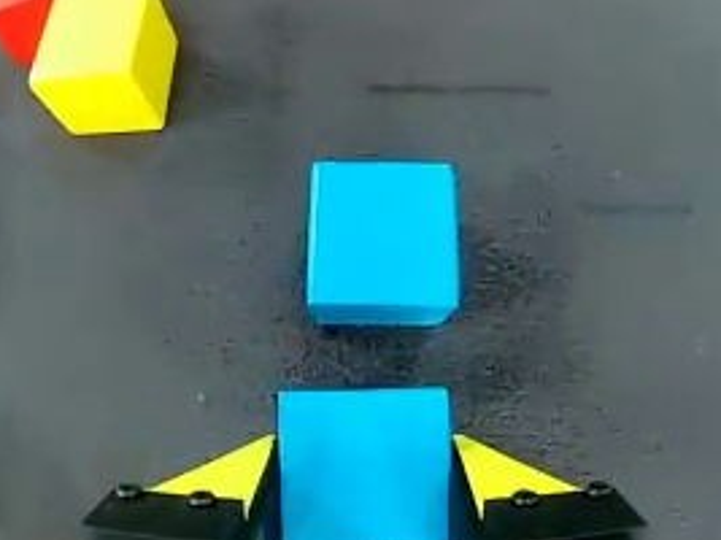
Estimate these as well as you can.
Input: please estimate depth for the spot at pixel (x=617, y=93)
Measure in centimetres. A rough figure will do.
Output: roughly 15 cm
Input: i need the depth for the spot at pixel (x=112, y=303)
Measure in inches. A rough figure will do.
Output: roughly 5 in
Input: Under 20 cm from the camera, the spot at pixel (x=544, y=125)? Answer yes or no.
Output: yes
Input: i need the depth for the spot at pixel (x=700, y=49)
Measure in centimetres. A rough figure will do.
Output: roughly 16 cm
